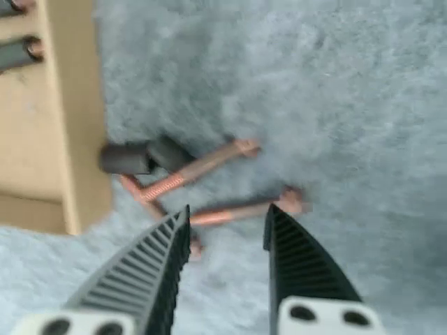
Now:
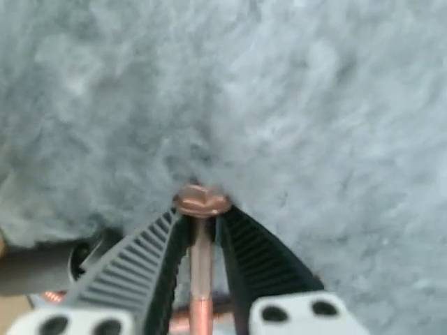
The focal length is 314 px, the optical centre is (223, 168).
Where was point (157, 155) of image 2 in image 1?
[203, 90]
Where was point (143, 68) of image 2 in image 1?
[201, 35]
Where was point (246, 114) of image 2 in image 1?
[258, 66]
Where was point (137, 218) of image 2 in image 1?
[187, 132]
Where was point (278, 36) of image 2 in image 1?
[279, 18]
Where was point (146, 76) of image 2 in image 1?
[202, 40]
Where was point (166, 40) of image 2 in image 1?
[216, 19]
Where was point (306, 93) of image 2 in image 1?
[295, 54]
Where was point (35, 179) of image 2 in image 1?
[132, 101]
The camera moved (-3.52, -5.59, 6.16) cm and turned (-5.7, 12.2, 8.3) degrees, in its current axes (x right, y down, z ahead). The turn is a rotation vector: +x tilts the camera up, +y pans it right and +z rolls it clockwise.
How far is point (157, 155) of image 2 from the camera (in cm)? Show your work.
Match in image 1: (203, 90)
Lens distortion: small
Without the rotation = (203, 90) rotated by (5.7, -12.2, -8.3) degrees = (118, 61)
Shift in y = 61 − 155 = -94 px
Pixels from centre = 61 − 168 = -107 px
Depth = (focal length × move down − pixels from centre × move ahead) / shift = (314 × (-5.59) − (-107) × 6.16) / (-94) = (-1755.26 − (-659.12)) / (-94) = -1096.14 / (-94) = 11.7 cm
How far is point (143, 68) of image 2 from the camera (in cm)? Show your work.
Match in image 1: (201, 35)
Lens distortion: small
Without the rotation = (201, 35) rotated by (5.7, -12.2, -8.3) degrees = (105, -1)
Shift in y = -1 − 68 = -69 px
Pixels from centre = -1 − 168 = -169 px
Depth = (focal length × move down − pixels from centre × move ahead) / shift = (314 × (-5.59) − (-169) × 6.16) / (-69) = (-1755.26 − (-1041.04)) / (-69) = -714.22 / (-69) = 10.4 cm
